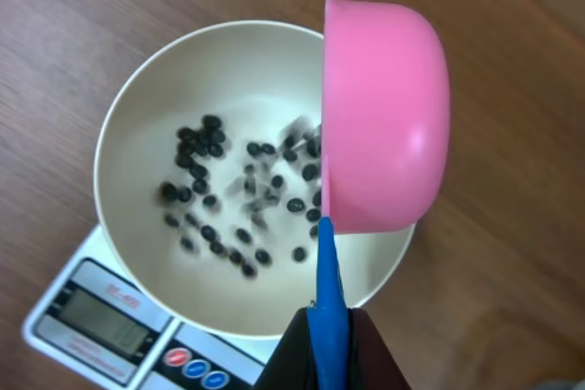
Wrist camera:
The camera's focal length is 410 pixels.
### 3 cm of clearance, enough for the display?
Yes.

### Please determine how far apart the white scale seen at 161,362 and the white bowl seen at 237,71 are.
18.9 cm.

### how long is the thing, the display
5.1 cm.

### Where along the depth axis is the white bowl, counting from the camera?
24.9 cm.

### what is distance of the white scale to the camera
26.0 cm.

